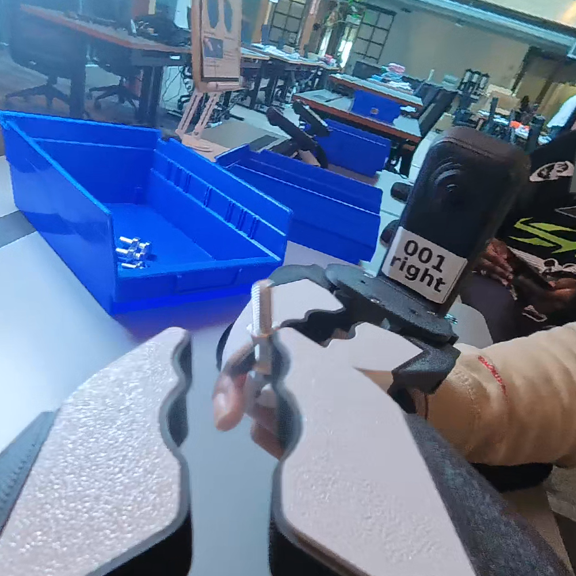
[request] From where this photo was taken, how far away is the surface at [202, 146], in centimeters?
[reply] About 129.8 centimeters from the camera.
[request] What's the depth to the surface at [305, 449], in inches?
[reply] 3.2 inches.
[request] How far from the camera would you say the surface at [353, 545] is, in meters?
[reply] Somewhere near 0.065 meters.
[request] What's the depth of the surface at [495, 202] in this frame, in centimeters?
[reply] Roughly 23.3 centimeters.
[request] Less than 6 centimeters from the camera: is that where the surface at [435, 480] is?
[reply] no
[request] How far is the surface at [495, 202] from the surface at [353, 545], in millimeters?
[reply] Straight line: 201 millimeters.
